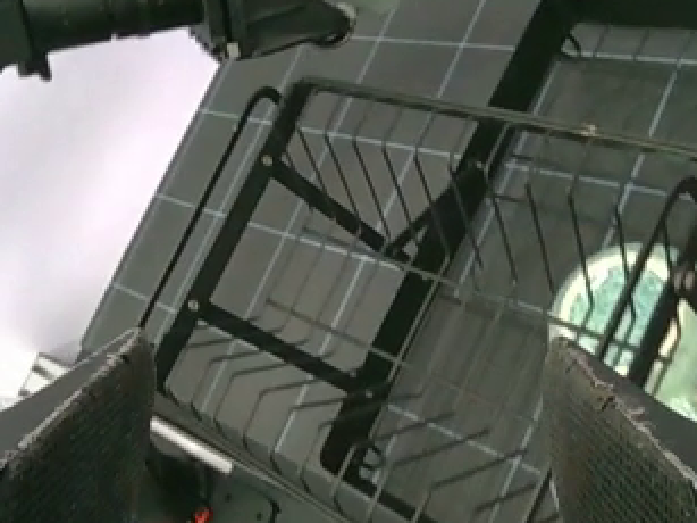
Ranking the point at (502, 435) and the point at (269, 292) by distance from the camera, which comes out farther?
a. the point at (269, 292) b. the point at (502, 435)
a.
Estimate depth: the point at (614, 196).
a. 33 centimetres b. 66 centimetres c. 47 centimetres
b.
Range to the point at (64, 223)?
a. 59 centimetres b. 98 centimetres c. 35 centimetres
b.
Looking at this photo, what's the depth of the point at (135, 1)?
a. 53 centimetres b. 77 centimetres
a.
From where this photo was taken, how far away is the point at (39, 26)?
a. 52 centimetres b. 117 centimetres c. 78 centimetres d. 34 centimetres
a.
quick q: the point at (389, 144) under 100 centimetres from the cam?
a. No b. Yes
b.
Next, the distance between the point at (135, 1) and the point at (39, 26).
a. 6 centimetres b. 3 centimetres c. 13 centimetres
a.
